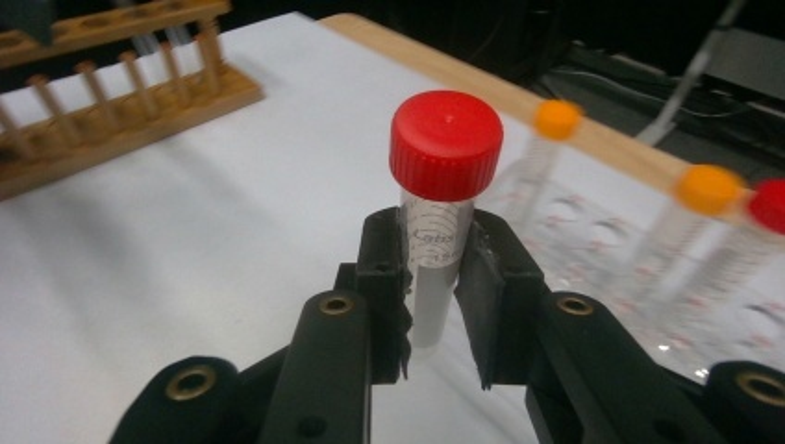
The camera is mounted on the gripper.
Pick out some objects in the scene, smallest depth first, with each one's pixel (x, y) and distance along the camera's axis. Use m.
- orange-capped tube: [704, 193]; 0.157 m
- orange-capped tube: [513, 195]; 0.222 m
- wooden test tube rack: [58, 147]; 0.320 m

